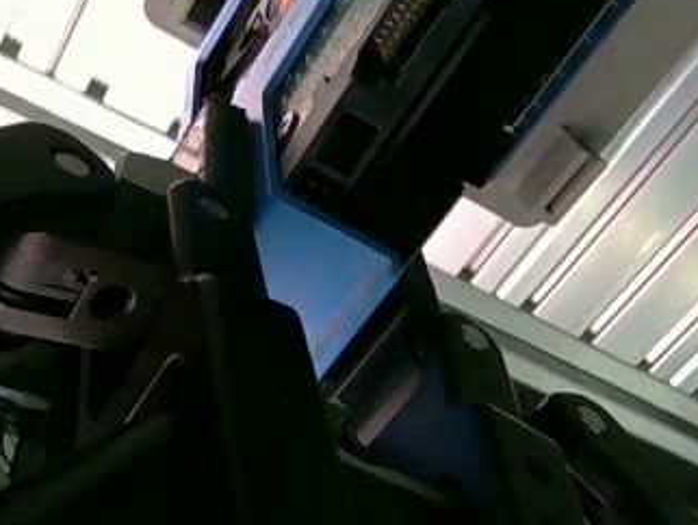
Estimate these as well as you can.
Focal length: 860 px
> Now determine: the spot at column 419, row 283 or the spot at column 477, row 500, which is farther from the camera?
The spot at column 419, row 283, I'd say.
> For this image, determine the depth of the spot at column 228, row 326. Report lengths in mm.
88 millimeters or so.
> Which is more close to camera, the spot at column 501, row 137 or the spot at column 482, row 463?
Closer: the spot at column 482, row 463
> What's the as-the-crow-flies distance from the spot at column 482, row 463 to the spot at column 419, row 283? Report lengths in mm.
roughly 47 millimeters
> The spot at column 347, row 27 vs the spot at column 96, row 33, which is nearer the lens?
That's the spot at column 347, row 27.
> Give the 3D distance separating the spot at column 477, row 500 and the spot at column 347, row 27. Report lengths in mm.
Roughly 77 millimeters in a straight line.
